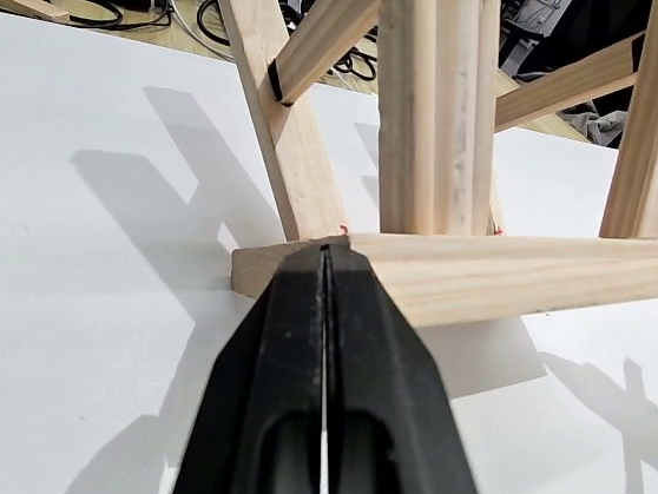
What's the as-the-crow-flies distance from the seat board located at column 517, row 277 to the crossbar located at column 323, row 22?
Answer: roughly 0.125 meters
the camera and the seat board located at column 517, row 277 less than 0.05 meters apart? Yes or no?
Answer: No.
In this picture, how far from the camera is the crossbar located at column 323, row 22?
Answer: Somewhere near 0.148 meters.
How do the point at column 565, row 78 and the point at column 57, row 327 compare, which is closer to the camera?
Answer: The point at column 57, row 327 is closer to the camera.
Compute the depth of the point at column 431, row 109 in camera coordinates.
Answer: I'd say 0.110 meters.
